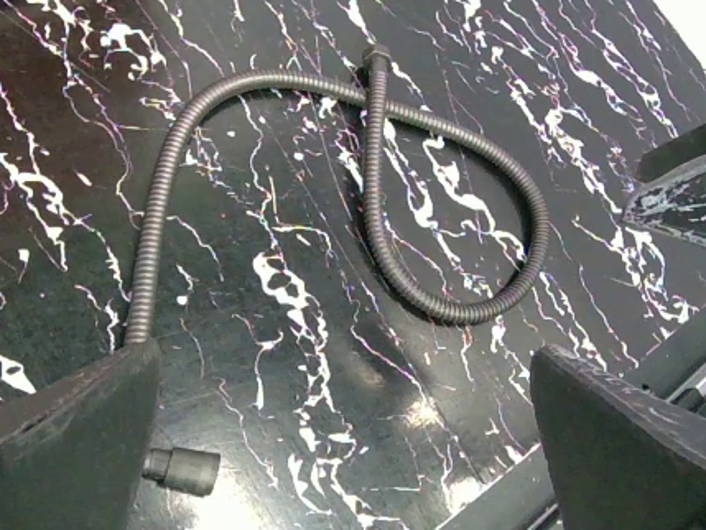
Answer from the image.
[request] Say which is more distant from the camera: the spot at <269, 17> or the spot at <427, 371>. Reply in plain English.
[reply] The spot at <269, 17> is the farther one.
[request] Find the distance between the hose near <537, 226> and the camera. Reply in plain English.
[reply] Around 0.502 meters.
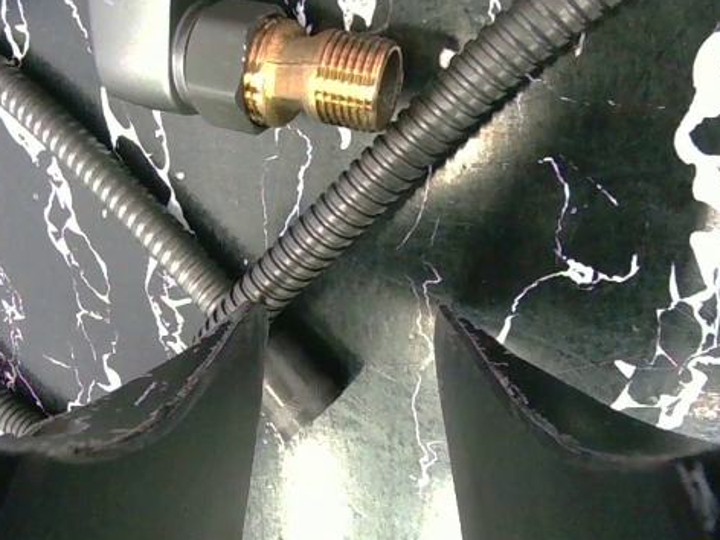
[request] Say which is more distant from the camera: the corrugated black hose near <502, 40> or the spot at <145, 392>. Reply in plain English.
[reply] The corrugated black hose near <502, 40> is the farther one.
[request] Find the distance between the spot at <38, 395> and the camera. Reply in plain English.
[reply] Around 0.256 meters.
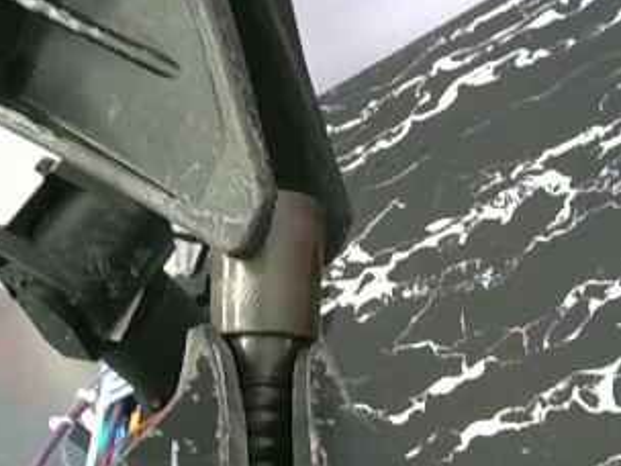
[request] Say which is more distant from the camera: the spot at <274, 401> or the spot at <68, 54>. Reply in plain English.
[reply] The spot at <68, 54> is the farther one.
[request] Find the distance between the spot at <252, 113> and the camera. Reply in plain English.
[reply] Around 0.136 meters.
